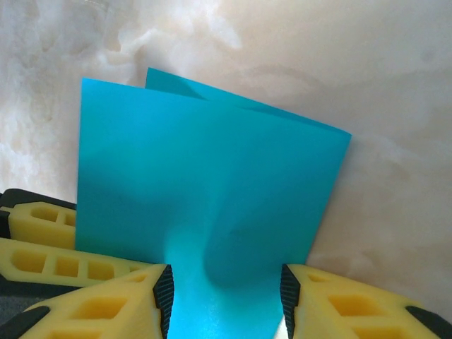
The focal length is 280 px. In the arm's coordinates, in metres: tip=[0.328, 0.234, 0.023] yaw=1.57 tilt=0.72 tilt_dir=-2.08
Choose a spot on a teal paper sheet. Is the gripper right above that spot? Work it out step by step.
Teal paper sheet: pixel (207, 186)
Going straight down, the gripper lands at: (233, 273)
Offset right in the image ~ -0.006 m
Offset up in the image ~ 0.030 m
Image right, in the arm's axes = (cos(yaw), sin(yaw)) = (cos(1.57), sin(1.57)) = (0.001, 1.000)
Image up, in the arm's axes = (-sin(yaw), cos(yaw)) = (-1.000, 0.001)
Move = offset right * image right + offset up * image up = -0.006 * (0.001, 1.000) + 0.030 * (-1.000, 0.001) = (-0.030, -0.006) m
Goal = tip + move = (0.328, 0.234) + (-0.030, -0.006) = (0.298, 0.228) m
Length of the move = sqrt((-0.030)**2 + (-0.006)**2) = 0.031 m
Lined up (within 0.02 m)? 0.031 >= 0.02, so no
